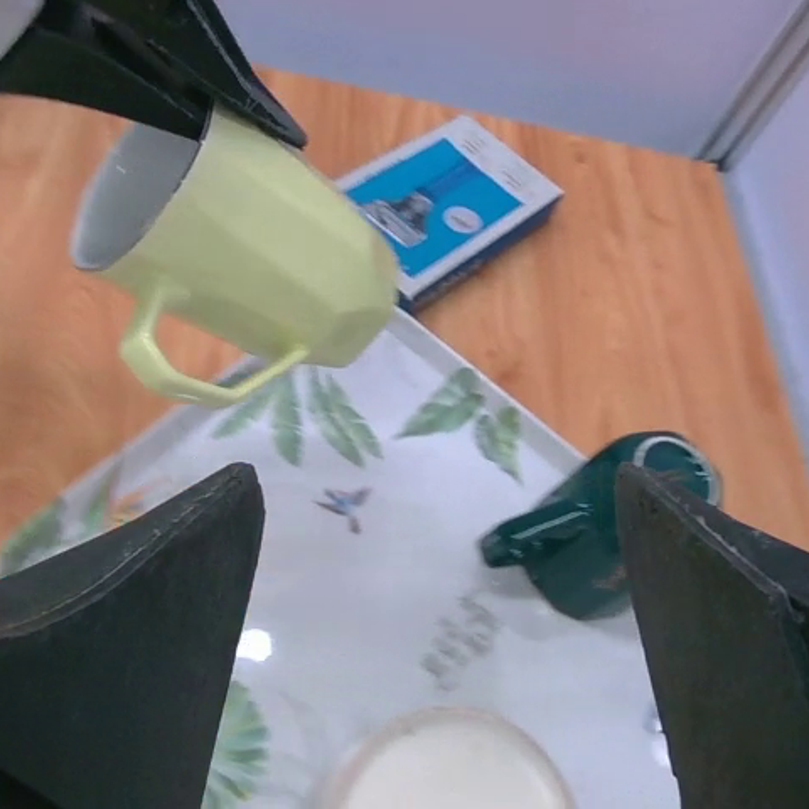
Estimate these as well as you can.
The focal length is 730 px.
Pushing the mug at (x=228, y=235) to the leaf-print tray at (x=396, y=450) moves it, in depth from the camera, farther
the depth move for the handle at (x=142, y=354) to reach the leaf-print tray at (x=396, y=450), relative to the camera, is farther
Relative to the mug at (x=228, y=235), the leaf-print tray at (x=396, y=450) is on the right in the image.
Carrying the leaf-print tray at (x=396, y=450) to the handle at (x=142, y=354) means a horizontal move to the left in the frame.
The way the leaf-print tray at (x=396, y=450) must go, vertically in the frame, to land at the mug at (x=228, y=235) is up.
